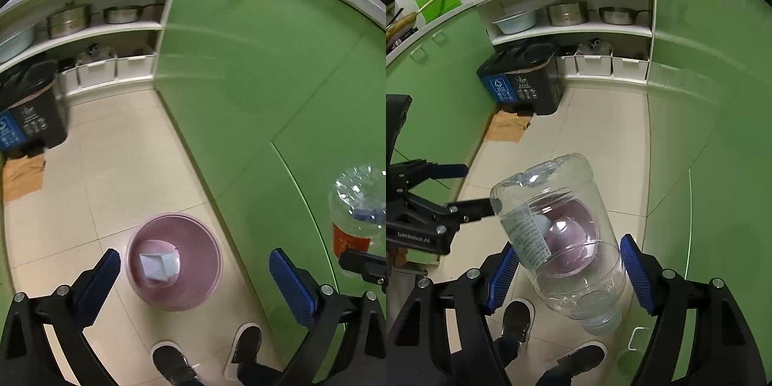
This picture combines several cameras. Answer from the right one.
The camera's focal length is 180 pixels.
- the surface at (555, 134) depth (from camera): 91.3 centimeters
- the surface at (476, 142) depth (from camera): 90.4 centimeters
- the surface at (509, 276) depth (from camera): 9.0 centimeters
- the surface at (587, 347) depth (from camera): 49.4 centimeters
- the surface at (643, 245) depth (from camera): 65.7 centimeters
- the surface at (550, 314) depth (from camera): 58.7 centimeters
